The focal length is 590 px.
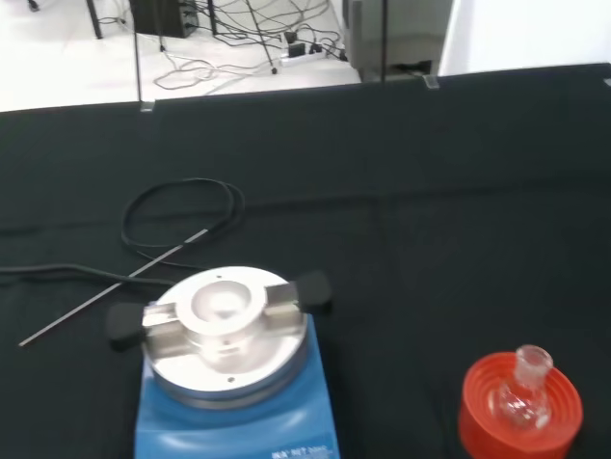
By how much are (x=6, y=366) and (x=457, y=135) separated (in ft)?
2.232

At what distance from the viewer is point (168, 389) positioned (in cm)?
49.1

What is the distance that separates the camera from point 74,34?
3.041m

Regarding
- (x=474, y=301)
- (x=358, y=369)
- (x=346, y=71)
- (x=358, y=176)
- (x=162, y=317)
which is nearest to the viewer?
(x=162, y=317)

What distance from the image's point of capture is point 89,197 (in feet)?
2.700

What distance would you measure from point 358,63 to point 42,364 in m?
1.950

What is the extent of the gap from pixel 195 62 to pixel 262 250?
2232 mm

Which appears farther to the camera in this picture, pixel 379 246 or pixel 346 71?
pixel 346 71

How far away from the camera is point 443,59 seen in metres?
1.981

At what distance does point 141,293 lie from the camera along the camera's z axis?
2.225ft

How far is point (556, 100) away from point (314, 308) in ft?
2.256

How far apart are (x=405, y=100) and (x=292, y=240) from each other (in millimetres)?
396

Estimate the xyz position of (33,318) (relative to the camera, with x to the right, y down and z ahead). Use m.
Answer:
(-0.299, 0.098, 0.655)

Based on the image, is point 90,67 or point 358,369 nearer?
point 358,369

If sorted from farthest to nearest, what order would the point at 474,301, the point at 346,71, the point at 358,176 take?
1. the point at 346,71
2. the point at 358,176
3. the point at 474,301

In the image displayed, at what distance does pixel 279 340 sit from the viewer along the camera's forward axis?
50.5 centimetres

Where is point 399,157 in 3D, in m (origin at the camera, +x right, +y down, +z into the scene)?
(0.139, -0.106, 0.869)

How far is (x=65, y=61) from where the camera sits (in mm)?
2792

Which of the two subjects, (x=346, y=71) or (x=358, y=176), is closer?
(x=358, y=176)

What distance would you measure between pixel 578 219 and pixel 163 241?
0.524m

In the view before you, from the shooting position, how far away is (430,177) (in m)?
0.826

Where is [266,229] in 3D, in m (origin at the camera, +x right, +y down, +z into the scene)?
(-0.050, 0.001, 0.754)

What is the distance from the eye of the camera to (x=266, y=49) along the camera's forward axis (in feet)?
9.186
